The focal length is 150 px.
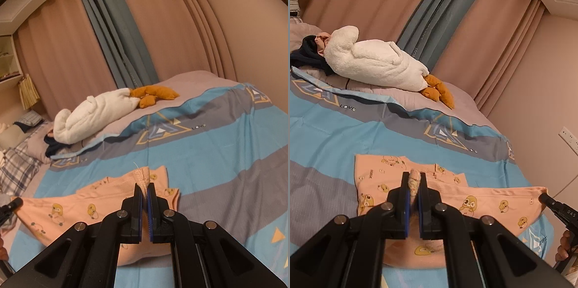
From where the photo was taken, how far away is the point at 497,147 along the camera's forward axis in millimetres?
838

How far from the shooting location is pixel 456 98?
3.867ft

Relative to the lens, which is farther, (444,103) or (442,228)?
(444,103)

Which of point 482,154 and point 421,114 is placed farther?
point 482,154

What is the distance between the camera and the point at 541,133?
116.1cm

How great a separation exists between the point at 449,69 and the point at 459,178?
120.0cm

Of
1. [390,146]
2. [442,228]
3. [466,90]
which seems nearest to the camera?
[442,228]

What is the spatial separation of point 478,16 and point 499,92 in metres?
0.90

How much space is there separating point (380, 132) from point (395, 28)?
3.603ft

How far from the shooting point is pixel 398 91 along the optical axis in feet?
2.06

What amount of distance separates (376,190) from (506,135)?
1.56 meters

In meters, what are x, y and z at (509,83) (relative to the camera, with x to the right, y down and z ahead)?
(0.943, -0.723, 1.575)

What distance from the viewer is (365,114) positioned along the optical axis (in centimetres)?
48.6

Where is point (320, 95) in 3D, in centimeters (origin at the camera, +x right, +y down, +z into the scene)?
(-41.4, -17.7, 42.2)

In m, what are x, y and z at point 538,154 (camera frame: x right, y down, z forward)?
(0.961, 0.099, 1.146)

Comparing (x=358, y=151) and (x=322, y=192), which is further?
(x=358, y=151)

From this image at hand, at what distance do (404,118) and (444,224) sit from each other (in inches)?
22.65

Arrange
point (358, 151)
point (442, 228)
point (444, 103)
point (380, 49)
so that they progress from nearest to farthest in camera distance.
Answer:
point (442, 228) → point (358, 151) → point (380, 49) → point (444, 103)

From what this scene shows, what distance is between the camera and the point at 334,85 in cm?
49.7

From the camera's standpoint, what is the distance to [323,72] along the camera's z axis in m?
0.46

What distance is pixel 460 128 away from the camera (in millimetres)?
752

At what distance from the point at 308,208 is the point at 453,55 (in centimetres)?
150.5

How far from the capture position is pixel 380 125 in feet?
1.53
